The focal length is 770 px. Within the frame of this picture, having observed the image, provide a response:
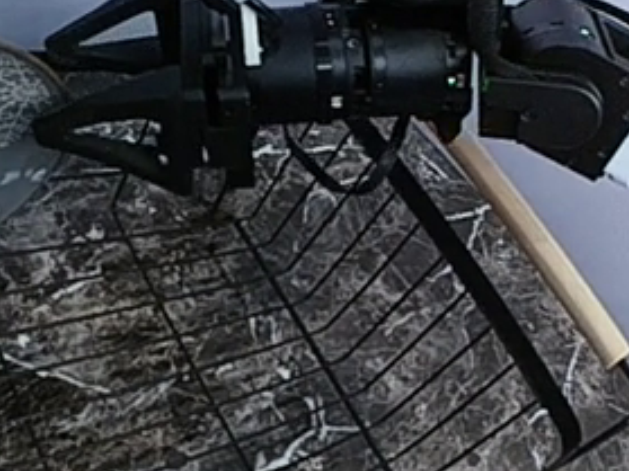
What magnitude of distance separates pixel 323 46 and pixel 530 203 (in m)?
0.616

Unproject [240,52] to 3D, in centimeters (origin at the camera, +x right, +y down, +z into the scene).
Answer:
(-3.1, -7.9, 32.8)

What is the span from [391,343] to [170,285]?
0.617 feet

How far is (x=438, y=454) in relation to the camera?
1.849ft

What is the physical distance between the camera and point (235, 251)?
1.934ft

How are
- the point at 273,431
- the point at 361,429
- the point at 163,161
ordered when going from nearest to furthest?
the point at 163,161 < the point at 273,431 < the point at 361,429

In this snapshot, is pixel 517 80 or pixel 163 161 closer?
pixel 517 80

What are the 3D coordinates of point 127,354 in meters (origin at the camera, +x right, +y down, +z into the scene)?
(-0.118, 0.076, 0.478)

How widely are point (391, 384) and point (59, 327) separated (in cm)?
25.5

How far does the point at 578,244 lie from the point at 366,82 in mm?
605

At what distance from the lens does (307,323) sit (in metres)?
0.579

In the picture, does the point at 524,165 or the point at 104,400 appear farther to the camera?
the point at 524,165

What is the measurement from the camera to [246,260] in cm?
58.9

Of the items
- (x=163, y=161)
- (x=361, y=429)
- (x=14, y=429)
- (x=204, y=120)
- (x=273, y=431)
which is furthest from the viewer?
(x=361, y=429)

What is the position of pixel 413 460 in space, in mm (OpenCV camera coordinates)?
(75, 162, 546)

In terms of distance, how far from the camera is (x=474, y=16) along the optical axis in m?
0.329

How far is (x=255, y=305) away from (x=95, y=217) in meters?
0.133

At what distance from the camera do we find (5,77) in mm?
330

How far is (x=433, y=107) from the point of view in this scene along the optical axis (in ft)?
1.173

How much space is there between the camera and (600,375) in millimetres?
748

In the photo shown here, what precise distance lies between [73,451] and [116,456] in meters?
0.026

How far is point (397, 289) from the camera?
2.166 feet

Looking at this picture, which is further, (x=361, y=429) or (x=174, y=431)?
(x=361, y=429)
